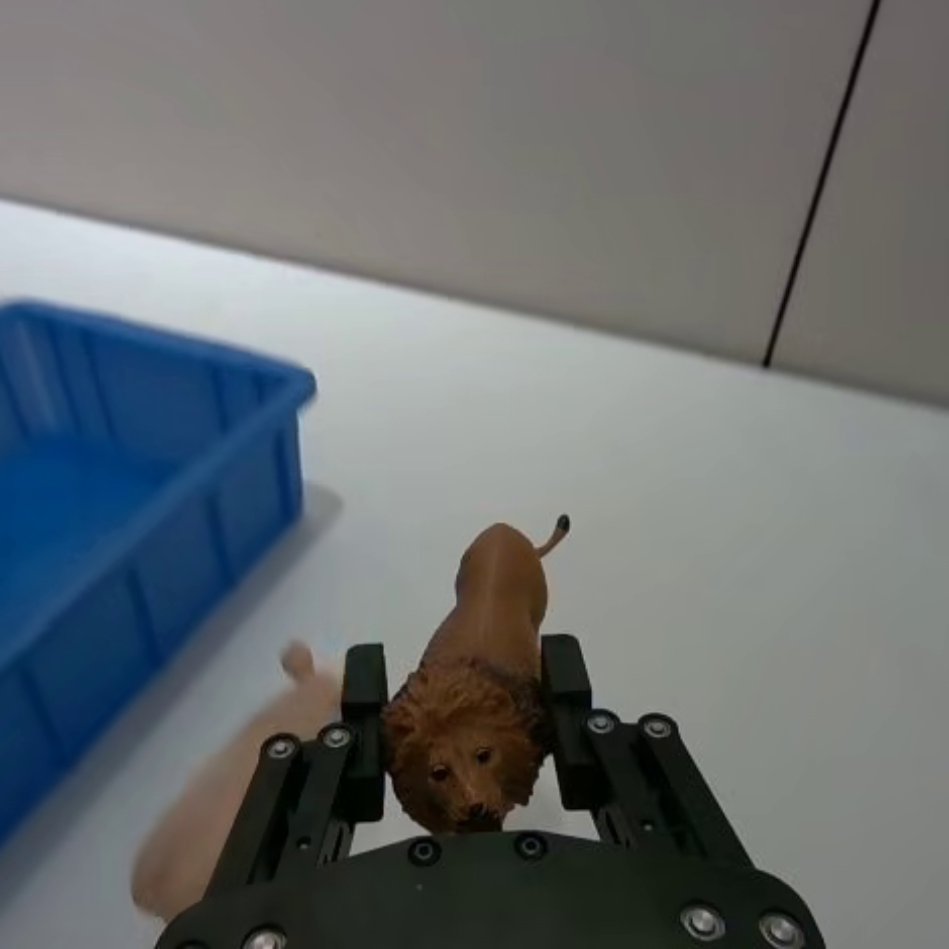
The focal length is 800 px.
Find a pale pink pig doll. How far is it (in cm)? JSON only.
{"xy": [182, 849], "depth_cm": 19.7}
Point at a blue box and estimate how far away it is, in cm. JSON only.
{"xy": [37, 493], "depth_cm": 38.2}
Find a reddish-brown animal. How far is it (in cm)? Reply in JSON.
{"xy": [465, 721], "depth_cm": 15.1}
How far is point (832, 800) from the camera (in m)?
0.27
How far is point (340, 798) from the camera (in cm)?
13.6
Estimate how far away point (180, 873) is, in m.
0.19
